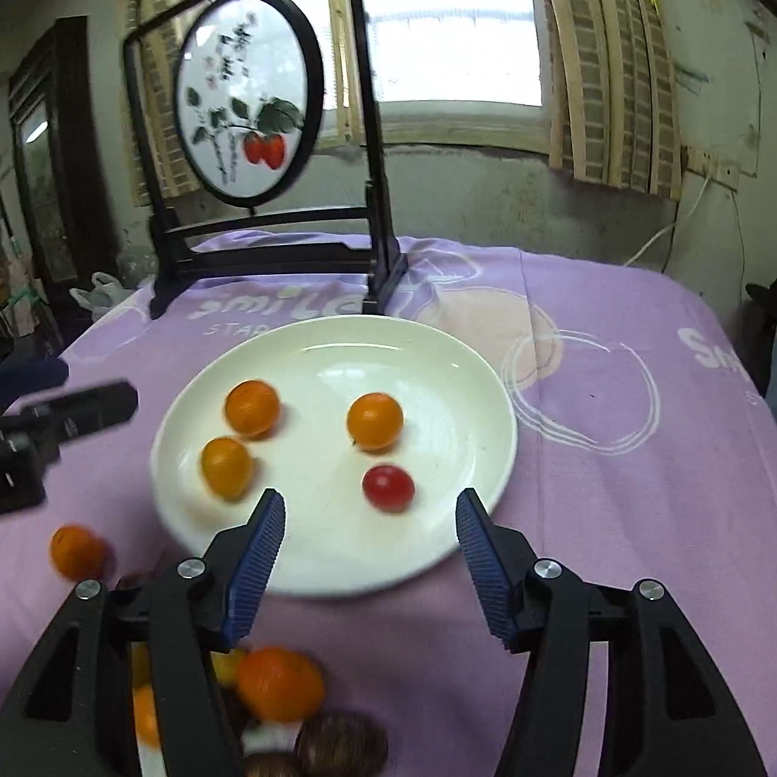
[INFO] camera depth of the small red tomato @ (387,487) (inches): 8.3
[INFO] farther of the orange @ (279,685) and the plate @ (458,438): plate
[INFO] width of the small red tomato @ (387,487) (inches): 1.2
